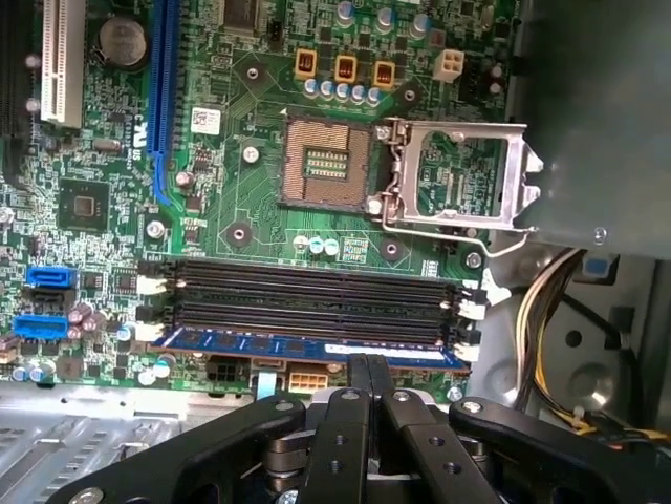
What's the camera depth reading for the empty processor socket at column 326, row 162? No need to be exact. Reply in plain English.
I'd estimate 199 millimeters.
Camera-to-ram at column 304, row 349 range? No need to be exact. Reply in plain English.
Estimated at 184 millimeters.
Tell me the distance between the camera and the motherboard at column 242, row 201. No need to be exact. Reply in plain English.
It's about 198 millimeters away.
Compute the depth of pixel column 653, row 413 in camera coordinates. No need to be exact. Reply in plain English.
It's roughly 225 millimeters from the lens.
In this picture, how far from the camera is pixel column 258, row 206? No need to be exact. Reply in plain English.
The camera is 199 millimeters from pixel column 258, row 206.
